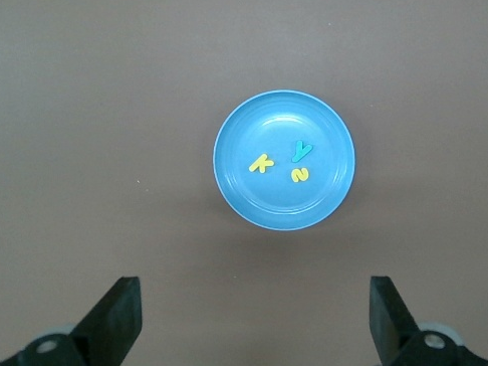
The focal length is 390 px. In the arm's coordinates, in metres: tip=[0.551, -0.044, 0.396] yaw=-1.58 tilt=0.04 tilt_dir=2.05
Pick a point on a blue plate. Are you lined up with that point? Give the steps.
Blue plate: pixel (283, 151)
Going straight down, the gripper lands at: (285, 151)
Gap right in the image ≈ -0.002 m
Gap up in the image ≈ 0.001 m
Image right, in the arm's axes = (cos(yaw), sin(yaw)) = (cos(-1.58), sin(-1.58)) = (-0.009, -1.000)
Image up, in the arm's axes = (-sin(yaw), cos(yaw)) = (1.000, -0.009)
Move = gap right × image right + gap up × image up = -0.002 × (-0.009, -1.000) + 0.001 × (1.000, -0.009) = (0.001, 0.002) m
Goal = tip + move = (0.551, -0.044) + (0.001, 0.002) = (0.552, -0.042) m
Distance to move = √(0.001² + 0.002²) = 0.002 m
Lined up (within 0.02 m)? 0.002 < 0.02, so yes
